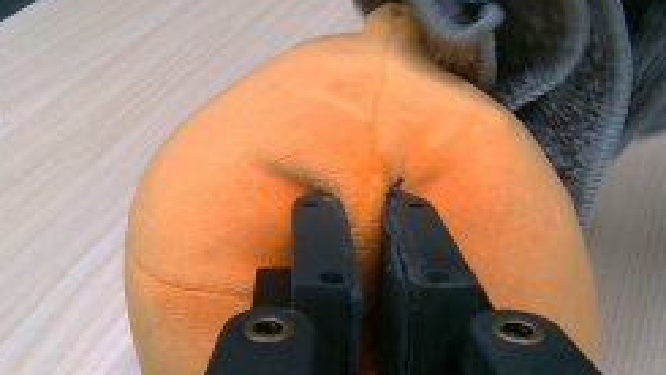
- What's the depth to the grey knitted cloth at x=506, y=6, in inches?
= 5.9
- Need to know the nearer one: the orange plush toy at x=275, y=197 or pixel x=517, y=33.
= orange plush toy at x=275, y=197
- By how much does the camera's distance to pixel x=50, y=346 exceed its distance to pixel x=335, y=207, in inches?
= 4.9
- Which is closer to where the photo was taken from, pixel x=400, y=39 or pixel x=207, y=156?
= pixel x=207, y=156
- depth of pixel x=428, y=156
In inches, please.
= 4.7
